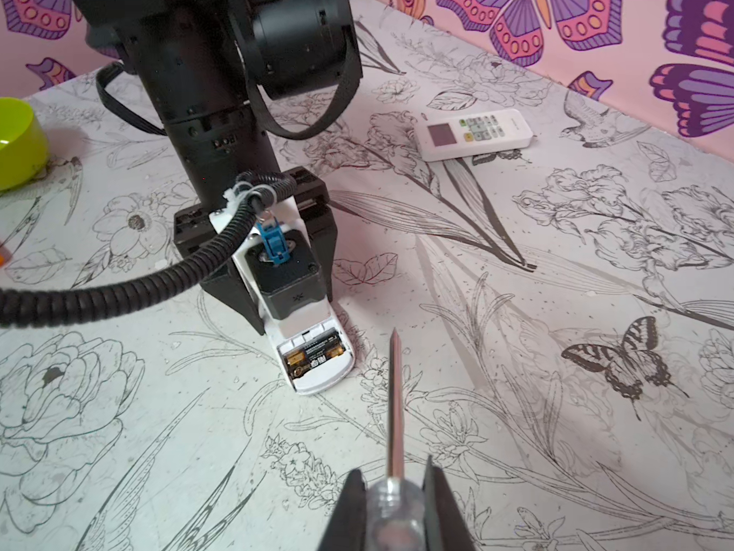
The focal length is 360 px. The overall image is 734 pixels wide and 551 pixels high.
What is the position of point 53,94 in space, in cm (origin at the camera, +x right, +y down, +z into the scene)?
(-43.3, -23.5, 54.3)

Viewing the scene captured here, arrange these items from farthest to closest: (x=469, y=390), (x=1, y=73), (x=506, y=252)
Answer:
(x=1, y=73)
(x=506, y=252)
(x=469, y=390)

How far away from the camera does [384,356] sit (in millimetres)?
296

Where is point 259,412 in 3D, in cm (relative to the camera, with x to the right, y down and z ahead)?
(-8.0, 9.7, 28.0)

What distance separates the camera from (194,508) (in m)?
0.249

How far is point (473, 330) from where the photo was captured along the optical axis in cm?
30.2

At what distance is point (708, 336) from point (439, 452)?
0.801 feet

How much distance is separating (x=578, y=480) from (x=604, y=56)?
0.488 metres

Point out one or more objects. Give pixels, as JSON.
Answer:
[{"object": "screwdriver", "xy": [394, 392]}]

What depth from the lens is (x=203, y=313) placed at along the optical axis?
332mm

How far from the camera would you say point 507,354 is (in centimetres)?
28.9

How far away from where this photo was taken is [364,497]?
78mm

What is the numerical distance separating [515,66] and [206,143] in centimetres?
48.1

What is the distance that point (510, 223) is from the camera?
14.27 inches

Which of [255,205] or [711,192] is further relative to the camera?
[711,192]

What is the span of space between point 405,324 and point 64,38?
2.198ft

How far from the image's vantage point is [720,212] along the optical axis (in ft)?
1.151

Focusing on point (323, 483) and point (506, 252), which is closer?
point (323, 483)
